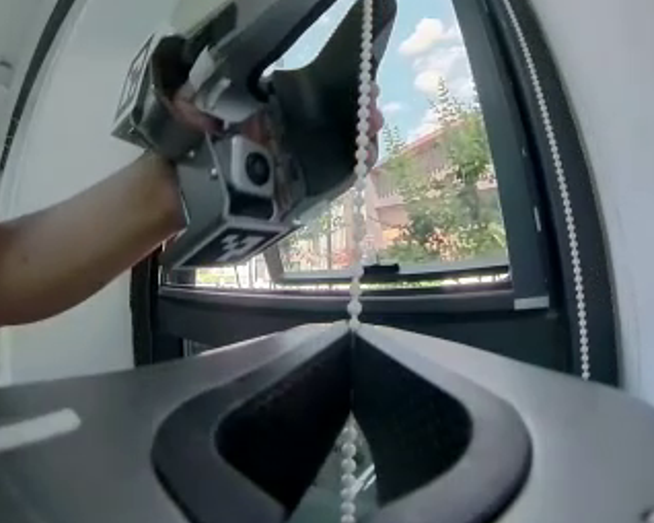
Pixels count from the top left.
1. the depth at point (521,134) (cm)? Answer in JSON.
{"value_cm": 26.2}
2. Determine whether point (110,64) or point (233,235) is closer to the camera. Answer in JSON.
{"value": "point (233,235)"}
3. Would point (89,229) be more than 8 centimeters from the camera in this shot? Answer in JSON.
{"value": true}
